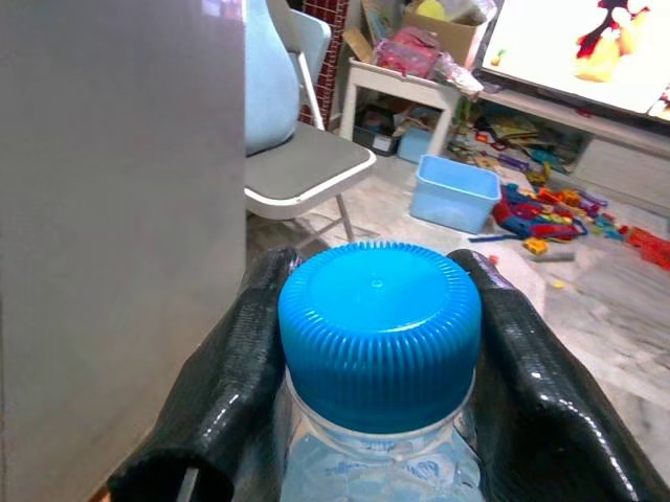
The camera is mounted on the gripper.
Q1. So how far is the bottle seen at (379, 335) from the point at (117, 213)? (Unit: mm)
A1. 436 mm or so.

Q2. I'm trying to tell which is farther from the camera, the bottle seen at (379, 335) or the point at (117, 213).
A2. The point at (117, 213) is further away.

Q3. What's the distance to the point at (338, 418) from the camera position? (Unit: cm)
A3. About 6.4 cm.

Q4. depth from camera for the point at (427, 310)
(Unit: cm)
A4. Approximately 6.4 cm.

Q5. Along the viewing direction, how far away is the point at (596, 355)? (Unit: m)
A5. Looks like 1.192 m.

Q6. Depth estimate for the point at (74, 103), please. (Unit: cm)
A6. Looks like 34.3 cm.

